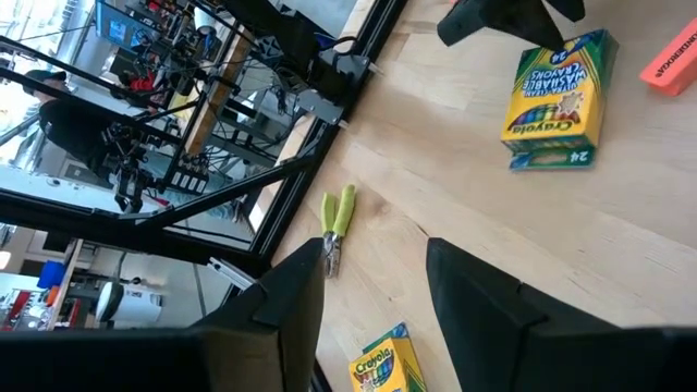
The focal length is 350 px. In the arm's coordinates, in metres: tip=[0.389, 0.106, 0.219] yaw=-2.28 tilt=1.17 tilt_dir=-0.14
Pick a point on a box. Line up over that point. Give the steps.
Box: at (550, 135)
Spot straight below the gripper: (641, 331)
Offset right in the picture: about -0.001 m
Offset up in the picture: about 0.148 m
Picture right, in the arm's axes = (cos(yaw), sin(yaw)) = (cos(-2.28), sin(-2.28)) = (-0.651, -0.759)
Picture up, in the arm's axes = (-sin(yaw), cos(yaw)) = (0.759, -0.651)
Move = offset right * picture right + offset up * picture up = -0.001 * (-0.651, -0.759) + 0.148 * (0.759, -0.651) = (0.113, -0.096) m
Goal = tip + move = (0.389, 0.106) + (0.113, -0.096) = (0.502, 0.010) m
Distance to move = sqrt(0.113^2 + (-0.096)^2) = 0.148 m
Already lined up (within 0.02 m)? 0.148 >= 0.02, so no
